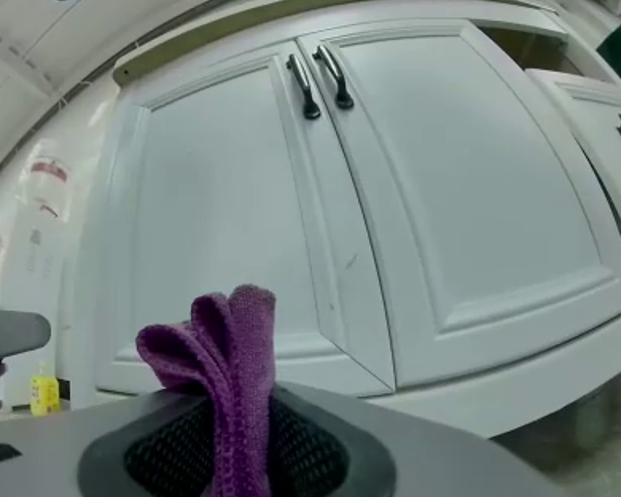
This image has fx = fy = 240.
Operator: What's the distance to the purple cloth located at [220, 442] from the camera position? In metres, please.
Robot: The camera is 0.070 metres from the purple cloth located at [220, 442].
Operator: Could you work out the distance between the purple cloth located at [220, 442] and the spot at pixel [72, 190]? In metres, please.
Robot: They're about 1.468 metres apart.
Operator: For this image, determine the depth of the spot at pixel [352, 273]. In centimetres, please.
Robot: Maybe 19.1 centimetres.
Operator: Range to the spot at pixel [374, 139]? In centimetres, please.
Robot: About 22.9 centimetres from the camera.
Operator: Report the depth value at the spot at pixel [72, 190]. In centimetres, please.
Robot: Approximately 85.1 centimetres.
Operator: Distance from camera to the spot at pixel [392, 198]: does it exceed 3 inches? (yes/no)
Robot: Yes
